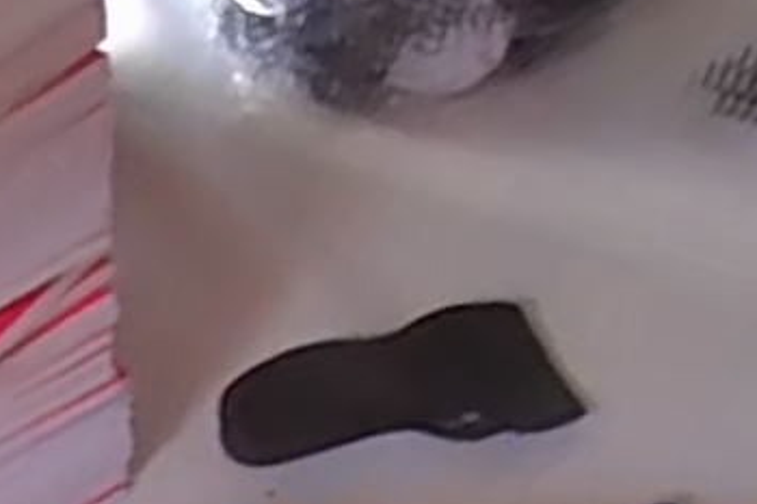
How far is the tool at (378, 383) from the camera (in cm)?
51.5
